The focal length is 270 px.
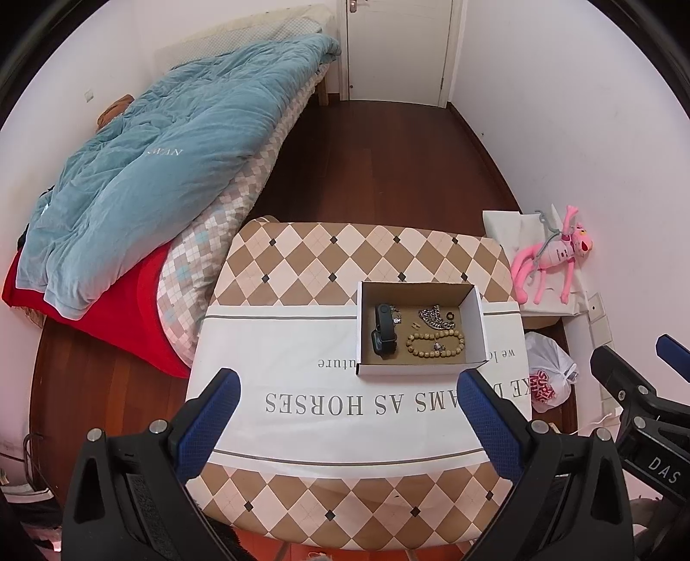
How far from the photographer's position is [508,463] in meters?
0.06

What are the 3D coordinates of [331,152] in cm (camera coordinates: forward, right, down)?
(142.4, -9.2, -84.4)

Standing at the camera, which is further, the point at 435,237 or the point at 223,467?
the point at 435,237

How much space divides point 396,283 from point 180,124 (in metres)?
0.99

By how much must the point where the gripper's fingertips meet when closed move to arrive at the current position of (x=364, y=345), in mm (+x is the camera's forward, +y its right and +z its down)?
(268, 27, 44)

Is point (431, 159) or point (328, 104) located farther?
point (328, 104)

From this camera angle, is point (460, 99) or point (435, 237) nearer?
point (435, 237)

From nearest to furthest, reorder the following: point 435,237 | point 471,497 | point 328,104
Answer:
point 471,497
point 435,237
point 328,104

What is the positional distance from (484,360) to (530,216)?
837 millimetres

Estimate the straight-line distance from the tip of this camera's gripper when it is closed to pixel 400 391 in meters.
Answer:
0.27

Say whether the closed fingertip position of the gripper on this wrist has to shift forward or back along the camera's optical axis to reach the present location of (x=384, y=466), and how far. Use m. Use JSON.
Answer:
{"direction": "forward", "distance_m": 0.181}

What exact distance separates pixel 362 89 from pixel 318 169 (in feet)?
3.90

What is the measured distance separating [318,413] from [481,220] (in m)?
1.19

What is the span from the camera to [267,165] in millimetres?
691

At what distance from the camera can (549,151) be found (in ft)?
2.44

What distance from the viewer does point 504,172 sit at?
1.18 metres

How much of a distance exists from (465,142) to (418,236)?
1.58 meters

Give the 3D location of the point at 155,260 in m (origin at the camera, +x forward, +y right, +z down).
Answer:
(0.416, -0.377, -0.064)

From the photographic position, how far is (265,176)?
678mm

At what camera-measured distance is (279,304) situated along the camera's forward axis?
1.433ft

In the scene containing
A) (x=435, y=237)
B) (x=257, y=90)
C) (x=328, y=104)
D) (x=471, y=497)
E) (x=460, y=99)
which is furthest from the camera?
(x=328, y=104)

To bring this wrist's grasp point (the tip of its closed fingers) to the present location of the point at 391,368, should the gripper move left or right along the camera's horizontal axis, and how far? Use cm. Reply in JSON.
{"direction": "right", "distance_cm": 5.8}

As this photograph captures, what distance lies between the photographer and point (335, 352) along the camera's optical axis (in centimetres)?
39.7

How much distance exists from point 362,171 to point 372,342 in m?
1.18

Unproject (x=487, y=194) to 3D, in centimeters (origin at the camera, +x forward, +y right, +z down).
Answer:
(124.5, 77.7, -54.4)

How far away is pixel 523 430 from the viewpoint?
63mm

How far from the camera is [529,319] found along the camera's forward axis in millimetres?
729
